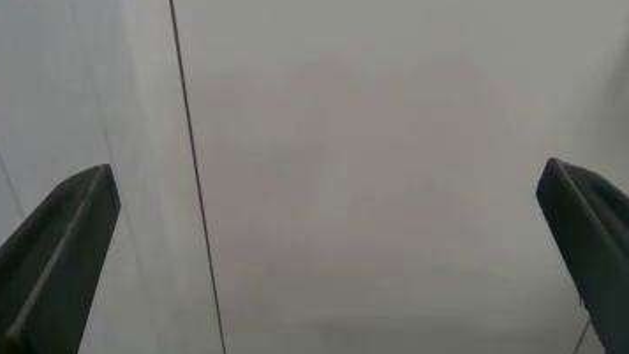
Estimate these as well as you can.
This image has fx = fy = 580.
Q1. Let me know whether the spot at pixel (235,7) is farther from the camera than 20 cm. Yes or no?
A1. Yes.

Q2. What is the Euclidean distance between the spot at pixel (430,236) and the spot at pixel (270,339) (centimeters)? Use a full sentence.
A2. A string stretched from the spot at pixel (430,236) to the spot at pixel (270,339) would measure 21.3 cm.

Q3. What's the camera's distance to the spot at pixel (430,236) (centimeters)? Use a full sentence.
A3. The z-distance from the camera to the spot at pixel (430,236) is 52.1 cm.

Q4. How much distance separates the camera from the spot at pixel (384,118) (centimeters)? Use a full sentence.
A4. In this image, the depth of the spot at pixel (384,118) is roughly 44.1 cm.

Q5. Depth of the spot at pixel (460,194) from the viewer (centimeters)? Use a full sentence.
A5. The range from the camera to the spot at pixel (460,194) is 49.2 cm.

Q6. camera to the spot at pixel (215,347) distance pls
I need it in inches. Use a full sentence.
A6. From where the picture was taken, the spot at pixel (215,347) is about 24.1 in away.

